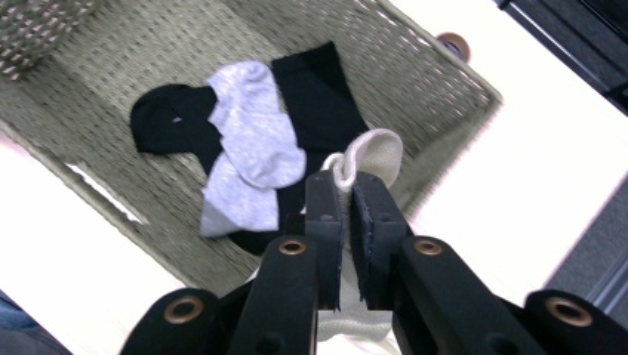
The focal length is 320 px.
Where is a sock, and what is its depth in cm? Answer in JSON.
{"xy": [267, 157], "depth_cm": 32.2}
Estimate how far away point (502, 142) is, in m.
0.367
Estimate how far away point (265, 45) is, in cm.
35.7
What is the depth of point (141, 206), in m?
0.283
